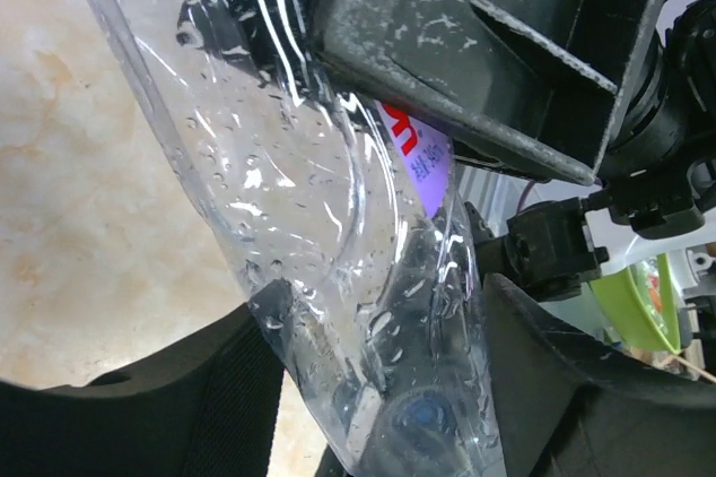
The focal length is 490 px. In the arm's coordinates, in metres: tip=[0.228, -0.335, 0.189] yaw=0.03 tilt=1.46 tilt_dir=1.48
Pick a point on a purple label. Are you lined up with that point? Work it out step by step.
Purple label: at (429, 161)
Where the gripper would land if lowered vertically: (135, 376)
Error right in the image ≈ -0.035 m, ignoring height (the point only appears right of the landing spot because of the viewpoint)
Error up in the image ≈ 0.005 m
Image right, in the arm's axes = (cos(yaw), sin(yaw)) = (cos(0.03), sin(0.03)) = (1.000, 0.030)
Image up, in the arm's axes = (-sin(yaw), cos(yaw)) = (-0.030, 1.000)
Move = error right × image right + error up × image up = -0.035 × (1.000, 0.030) + 0.005 × (-0.030, 1.000) = (-0.035, 0.004) m
Target = tip + move = (0.228, -0.335) + (-0.035, 0.004) = (0.193, -0.331) m
Length of the move = √((-0.035)² + 0.004²) = 0.035 m
Lined up (within 0.02 m)? 0.035 ≥ 0.02, so no
